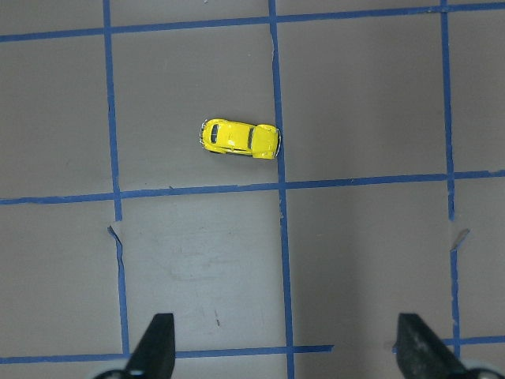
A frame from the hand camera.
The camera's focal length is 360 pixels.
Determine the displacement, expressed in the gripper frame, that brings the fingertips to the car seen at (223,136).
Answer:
0.055 metres left, 0.095 metres up and 0.346 metres forward
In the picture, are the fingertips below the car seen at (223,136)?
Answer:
yes
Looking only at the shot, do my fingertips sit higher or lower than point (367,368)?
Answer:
higher
